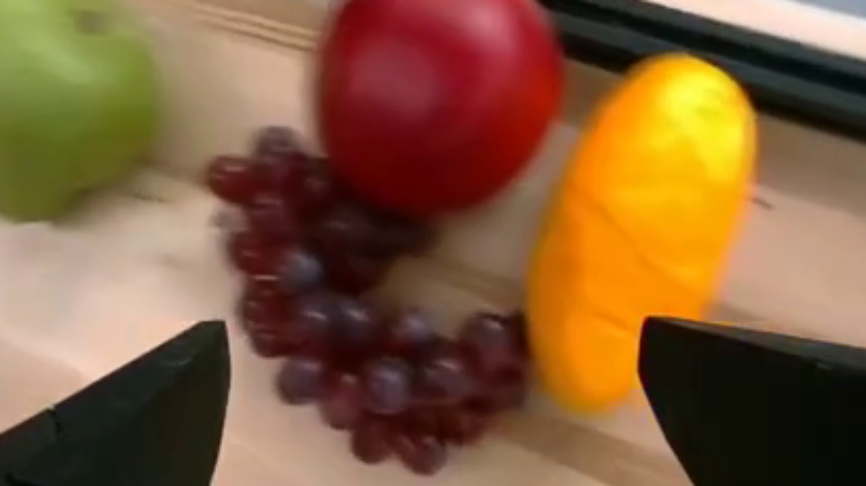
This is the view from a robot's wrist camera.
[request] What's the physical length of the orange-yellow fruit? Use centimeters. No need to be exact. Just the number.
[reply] 11
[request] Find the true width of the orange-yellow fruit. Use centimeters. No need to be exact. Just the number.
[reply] 5
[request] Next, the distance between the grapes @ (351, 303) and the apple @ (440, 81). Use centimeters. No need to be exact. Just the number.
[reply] 7
